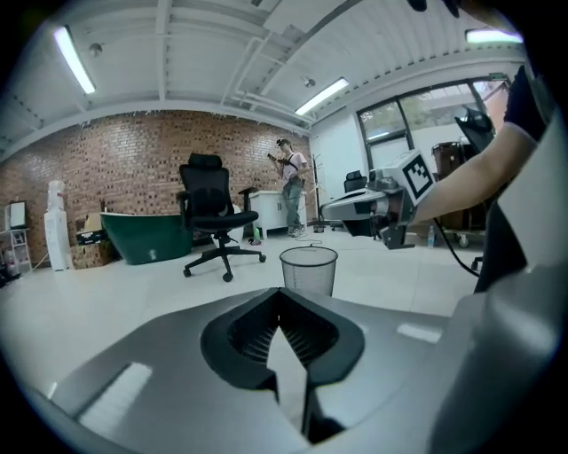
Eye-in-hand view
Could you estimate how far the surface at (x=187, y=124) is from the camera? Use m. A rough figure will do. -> 1.7
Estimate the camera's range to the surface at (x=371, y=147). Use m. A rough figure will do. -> 2.3
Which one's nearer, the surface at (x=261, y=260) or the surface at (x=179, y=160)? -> surface at (x=261, y=260)
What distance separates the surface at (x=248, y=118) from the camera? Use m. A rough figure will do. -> 2.3
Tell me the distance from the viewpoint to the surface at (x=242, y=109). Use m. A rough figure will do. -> 2.1
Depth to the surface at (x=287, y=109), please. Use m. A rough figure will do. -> 2.4
